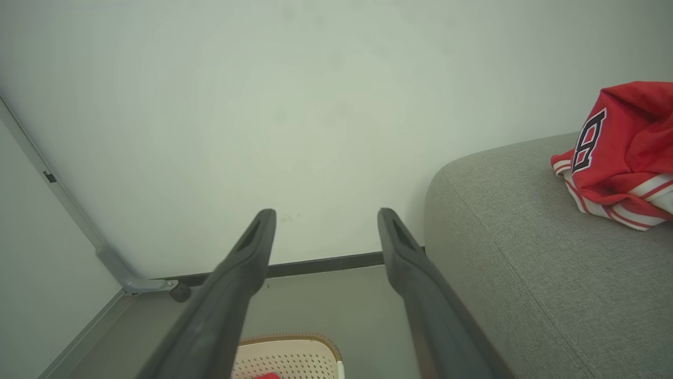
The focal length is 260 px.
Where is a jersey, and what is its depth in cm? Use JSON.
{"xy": [623, 153], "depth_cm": 23.0}
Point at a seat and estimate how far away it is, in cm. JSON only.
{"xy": [525, 253], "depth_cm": 27.3}
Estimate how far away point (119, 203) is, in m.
0.743
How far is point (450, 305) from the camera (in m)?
0.066
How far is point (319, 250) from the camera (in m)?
0.767
